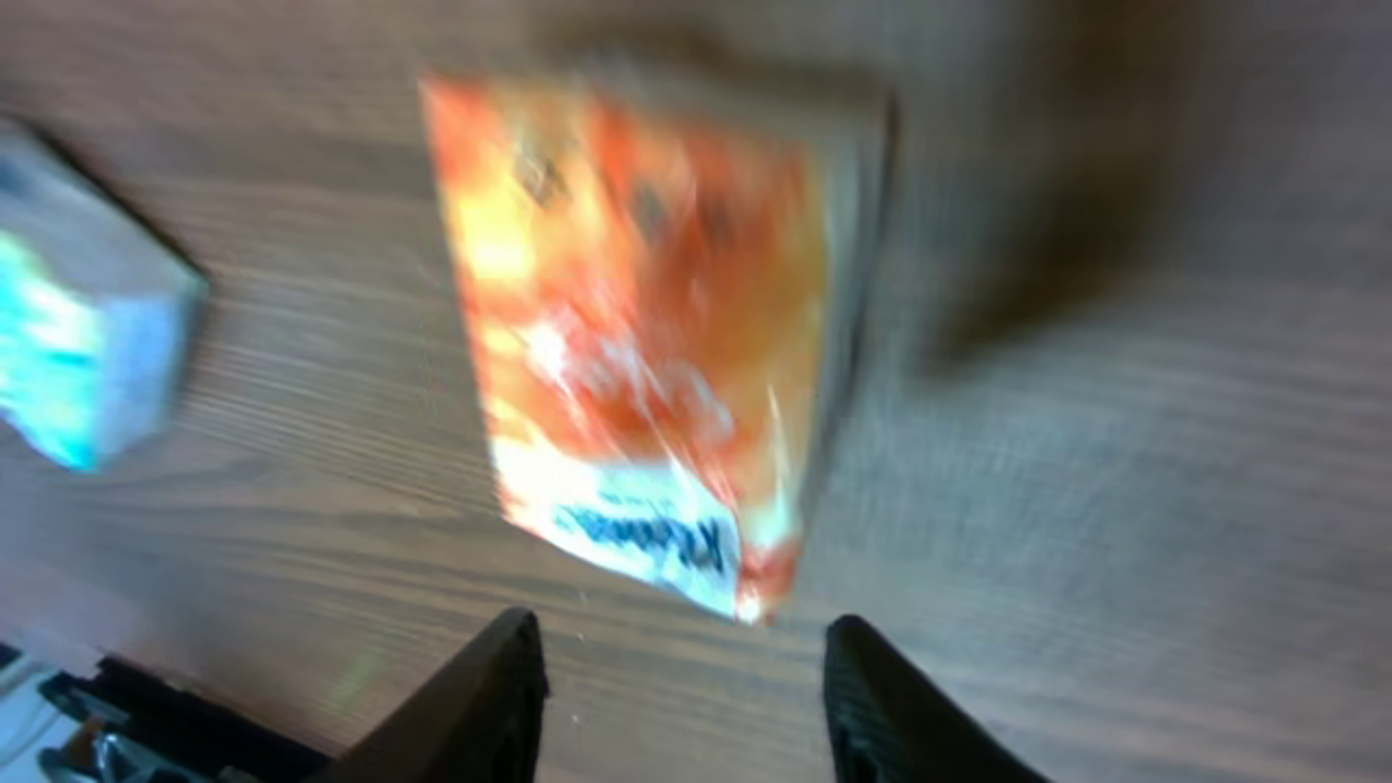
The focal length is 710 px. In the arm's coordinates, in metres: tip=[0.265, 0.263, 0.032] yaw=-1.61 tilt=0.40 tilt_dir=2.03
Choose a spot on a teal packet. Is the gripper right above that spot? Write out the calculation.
Teal packet: pixel (103, 292)
Going straight down, the gripper lands at: (719, 577)
Gap right in the image ≈ -0.138 m
Gap up in the image ≈ 0.017 m
Image right, in the arm's axes = (cos(yaw), sin(yaw)) = (cos(-1.61), sin(-1.61)) = (-0.039, -0.999)
Image up, in the arm's axes = (-sin(yaw), cos(yaw)) = (0.999, -0.039)
Move = gap right * image right + gap up * image up = -0.138 * (-0.039, -0.999) + 0.017 * (0.999, -0.039) = (0.022, 0.137) m
Goal = tip + move = (0.265, 0.263) + (0.022, 0.137) = (0.287, 0.400) m
Length of the move = sqrt(0.022^2 + 0.137^2) = 0.139 m
Lined up (within 0.02 m)? 0.139 >= 0.02, so no
